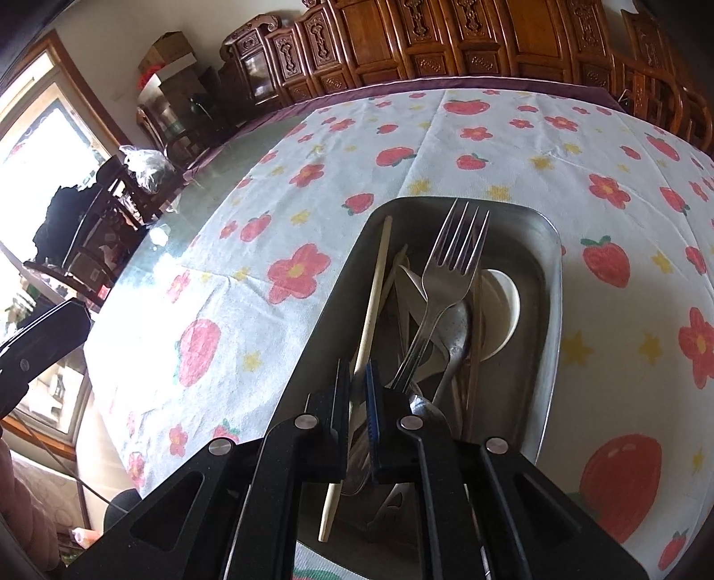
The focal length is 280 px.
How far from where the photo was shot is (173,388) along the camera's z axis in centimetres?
23.6

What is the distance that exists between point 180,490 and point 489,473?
8.0 cm

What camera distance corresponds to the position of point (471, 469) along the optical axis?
0.208ft

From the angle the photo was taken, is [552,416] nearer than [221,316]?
Yes

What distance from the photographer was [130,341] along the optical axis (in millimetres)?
327

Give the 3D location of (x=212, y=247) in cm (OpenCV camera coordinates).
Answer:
(-20.3, -7.6, 34.9)

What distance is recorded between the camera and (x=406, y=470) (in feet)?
0.215

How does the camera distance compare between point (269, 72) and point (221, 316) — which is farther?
point (269, 72)

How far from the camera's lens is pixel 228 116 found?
1350 millimetres

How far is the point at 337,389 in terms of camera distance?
0.317ft

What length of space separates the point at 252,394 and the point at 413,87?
1.063m

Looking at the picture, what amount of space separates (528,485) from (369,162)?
35.2 cm

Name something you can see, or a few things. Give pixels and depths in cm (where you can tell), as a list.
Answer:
- white spoon (502, 312): 13.9 cm
- metal tray (551, 286): 12.8 cm
- steel spoon (455, 339): 14.3 cm
- pale wooden chopstick (373, 304)
- fork (451, 272): 14.3 cm

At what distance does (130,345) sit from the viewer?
12.57 inches

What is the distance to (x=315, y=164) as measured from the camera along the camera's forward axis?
1.210 feet

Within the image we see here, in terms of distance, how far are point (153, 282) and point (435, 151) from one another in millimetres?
485

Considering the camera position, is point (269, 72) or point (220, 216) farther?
point (269, 72)

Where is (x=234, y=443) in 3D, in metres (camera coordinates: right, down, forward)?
(-0.036, 0.042, 0.067)
